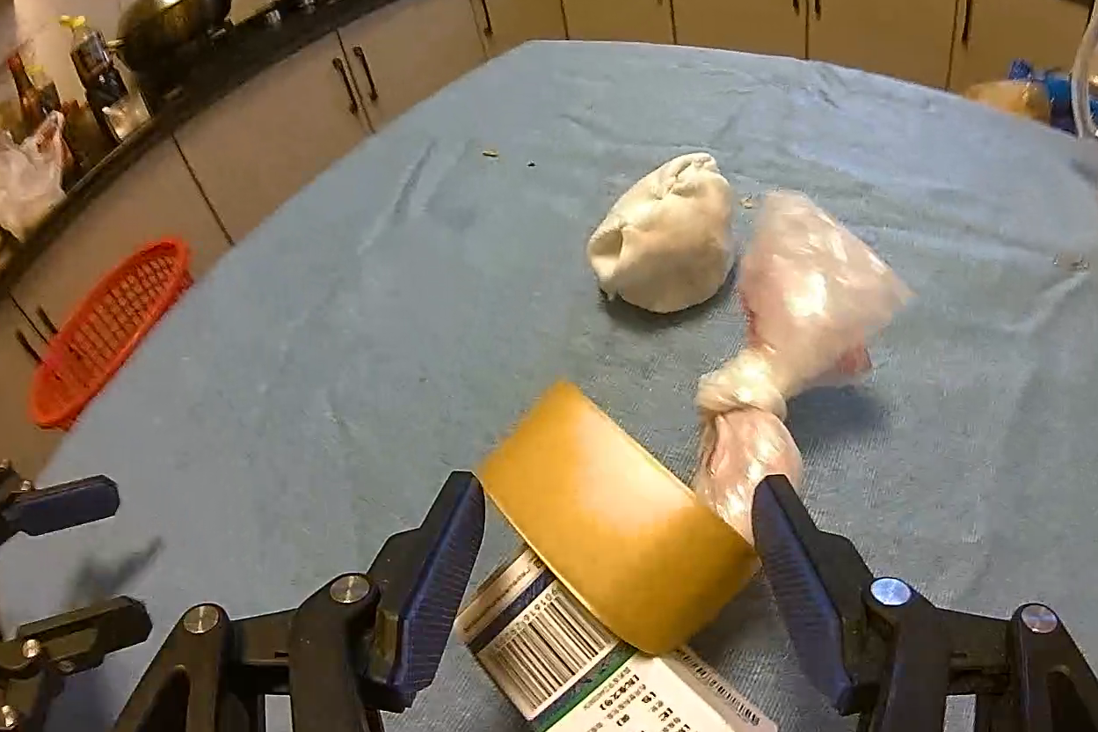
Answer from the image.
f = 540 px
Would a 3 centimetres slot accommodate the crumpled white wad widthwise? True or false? false
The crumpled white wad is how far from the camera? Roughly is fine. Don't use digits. twenty centimetres
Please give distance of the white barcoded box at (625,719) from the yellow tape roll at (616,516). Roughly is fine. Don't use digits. five centimetres
